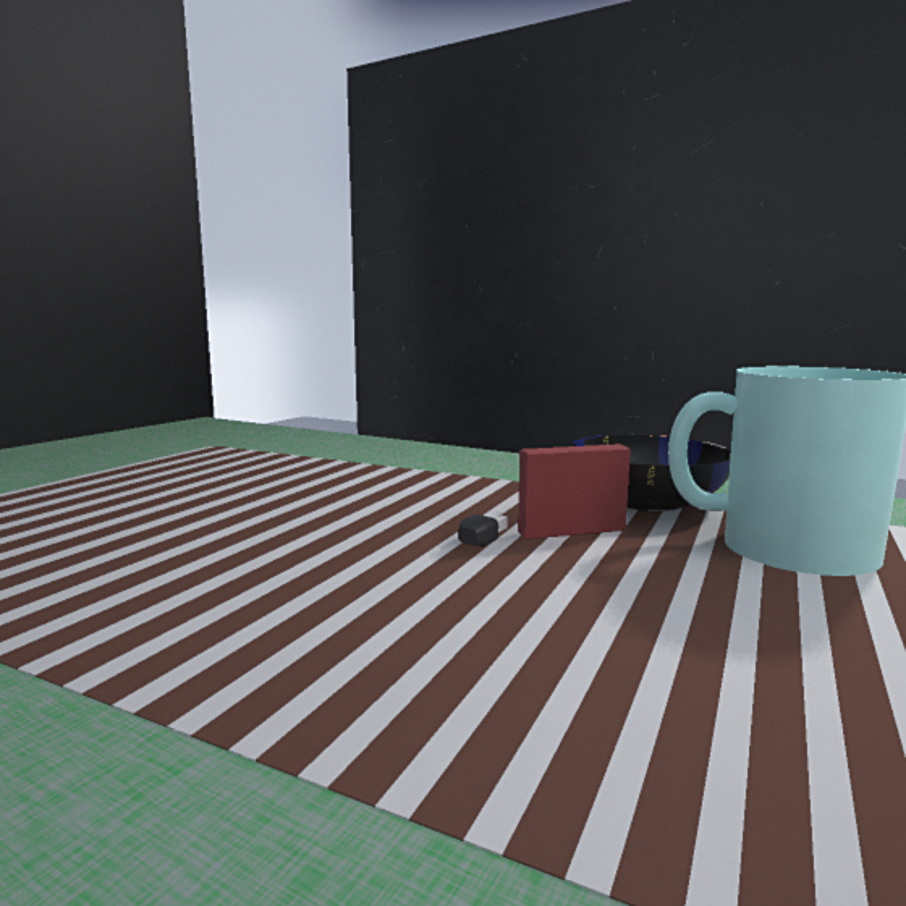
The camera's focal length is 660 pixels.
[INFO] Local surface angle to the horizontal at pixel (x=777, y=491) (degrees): 89
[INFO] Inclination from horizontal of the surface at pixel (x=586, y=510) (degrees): 90
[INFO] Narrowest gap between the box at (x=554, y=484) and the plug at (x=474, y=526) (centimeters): 0.6
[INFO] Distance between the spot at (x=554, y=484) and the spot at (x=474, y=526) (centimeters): 5.2
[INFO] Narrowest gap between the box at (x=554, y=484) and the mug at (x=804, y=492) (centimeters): 2.1
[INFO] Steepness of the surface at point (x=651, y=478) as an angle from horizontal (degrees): 79
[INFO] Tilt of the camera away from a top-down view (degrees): 78
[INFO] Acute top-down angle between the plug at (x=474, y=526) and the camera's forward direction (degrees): 35
